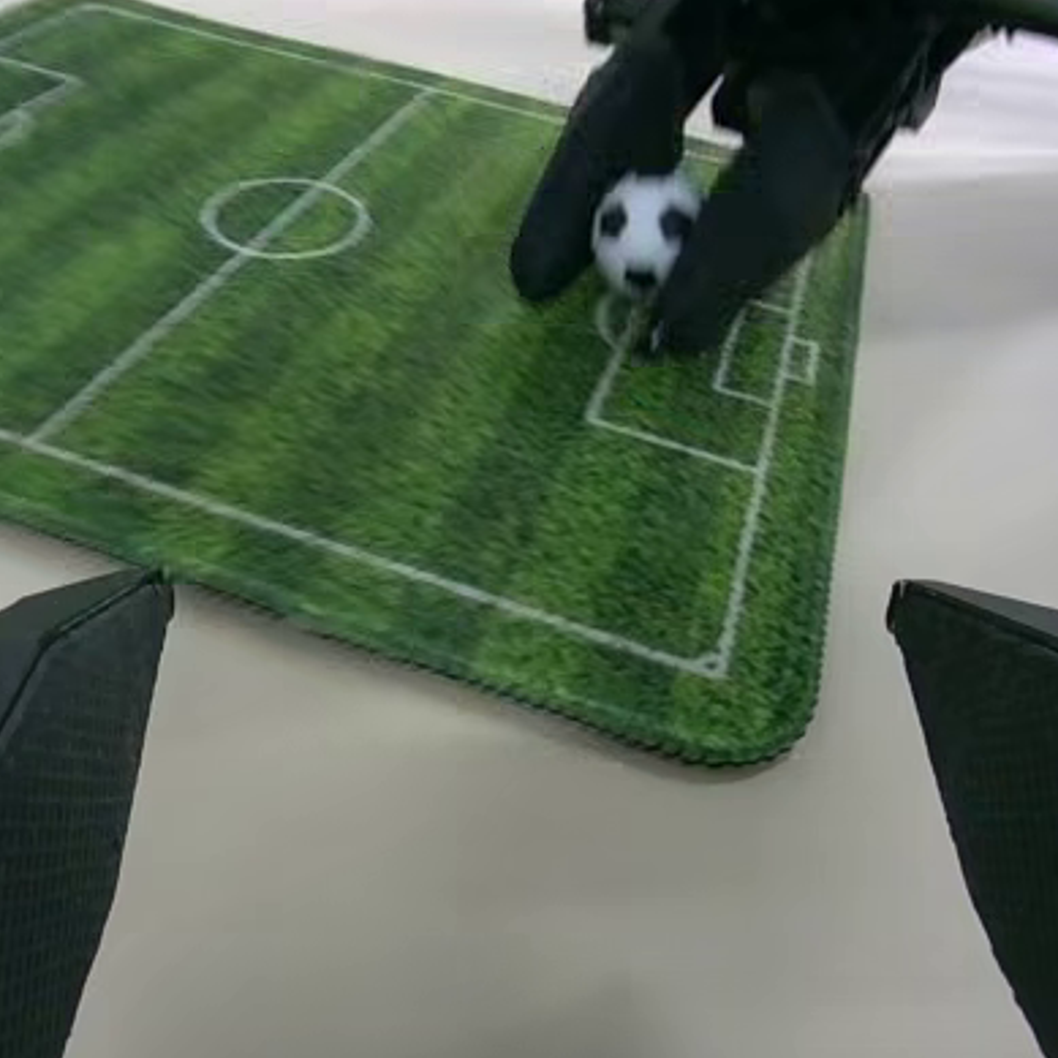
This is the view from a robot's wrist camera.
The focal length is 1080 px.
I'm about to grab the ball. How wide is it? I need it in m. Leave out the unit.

0.018

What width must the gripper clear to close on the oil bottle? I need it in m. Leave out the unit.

No oil bottle in this image

